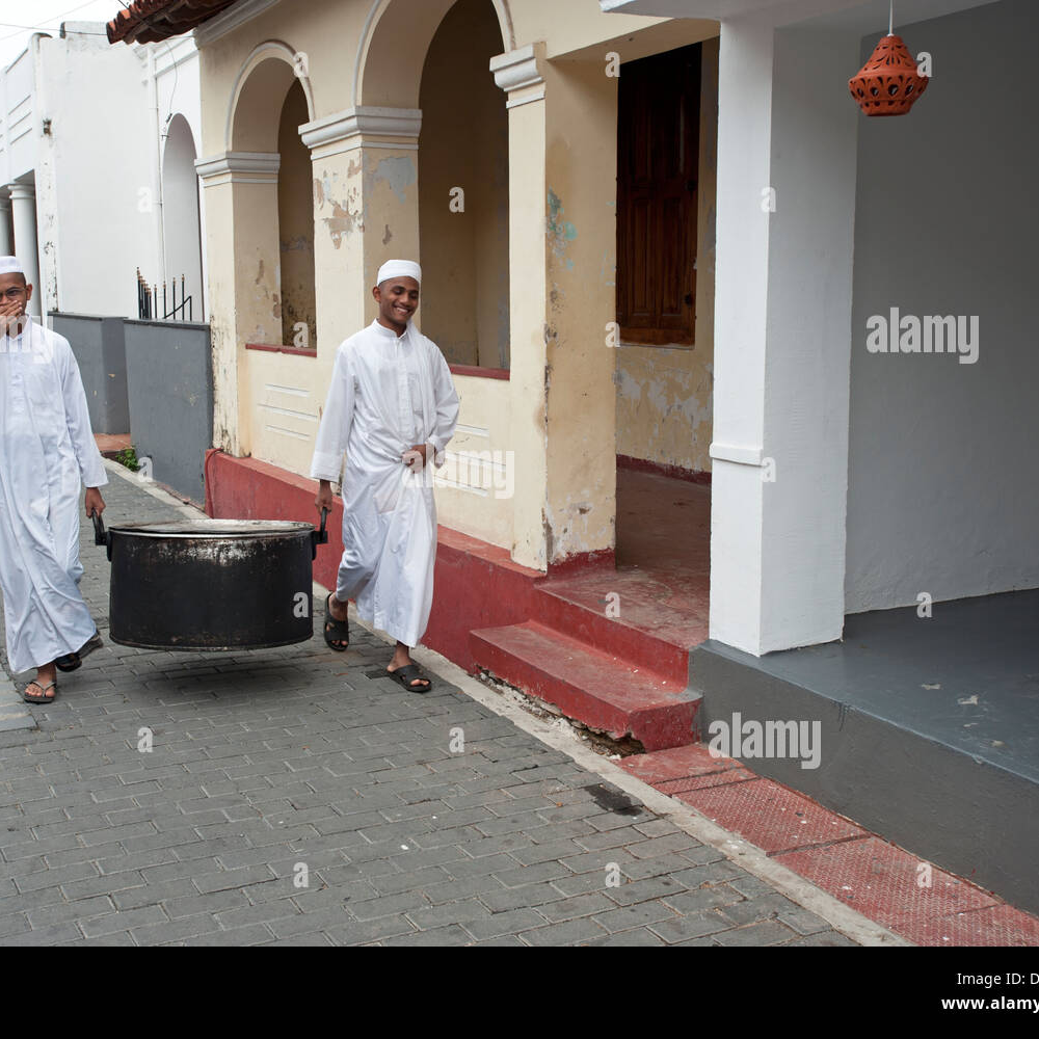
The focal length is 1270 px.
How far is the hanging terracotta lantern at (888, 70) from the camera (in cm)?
372.9
